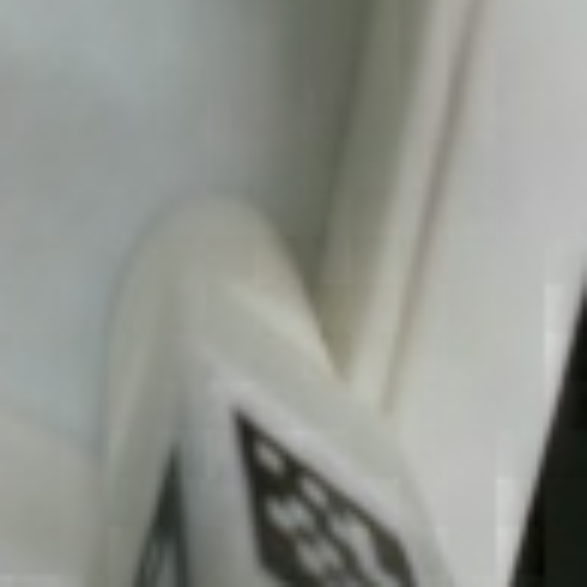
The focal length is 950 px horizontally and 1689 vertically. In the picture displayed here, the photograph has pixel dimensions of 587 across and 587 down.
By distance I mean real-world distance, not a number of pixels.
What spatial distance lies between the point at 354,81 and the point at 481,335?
32mm

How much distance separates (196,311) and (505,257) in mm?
42

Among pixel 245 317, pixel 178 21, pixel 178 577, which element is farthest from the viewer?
pixel 178 21

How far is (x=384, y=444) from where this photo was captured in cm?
12.3

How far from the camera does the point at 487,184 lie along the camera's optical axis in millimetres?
125

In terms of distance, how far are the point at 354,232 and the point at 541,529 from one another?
0.052m

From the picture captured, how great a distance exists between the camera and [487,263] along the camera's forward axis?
127 millimetres

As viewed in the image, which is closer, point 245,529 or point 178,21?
point 245,529

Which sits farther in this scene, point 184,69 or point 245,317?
point 184,69

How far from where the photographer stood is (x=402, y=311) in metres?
0.127

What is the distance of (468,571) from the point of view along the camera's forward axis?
0.134 meters

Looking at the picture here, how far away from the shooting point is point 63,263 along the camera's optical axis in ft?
0.471

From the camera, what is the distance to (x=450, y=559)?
134 millimetres

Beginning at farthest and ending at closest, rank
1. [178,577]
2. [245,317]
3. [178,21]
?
[178,21] > [245,317] > [178,577]

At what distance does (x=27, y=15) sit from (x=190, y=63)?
0.96 inches

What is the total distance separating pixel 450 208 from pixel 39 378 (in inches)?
2.54

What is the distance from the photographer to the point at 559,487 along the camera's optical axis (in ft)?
0.545

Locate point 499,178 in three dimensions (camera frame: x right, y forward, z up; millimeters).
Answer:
(26, 125, 8)

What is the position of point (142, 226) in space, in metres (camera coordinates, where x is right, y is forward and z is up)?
(-0.023, 0.145, 0.006)

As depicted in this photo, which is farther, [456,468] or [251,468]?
[456,468]

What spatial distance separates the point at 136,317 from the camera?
134mm

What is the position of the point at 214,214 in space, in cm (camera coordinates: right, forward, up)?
(-1.2, 14.3, 0.7)
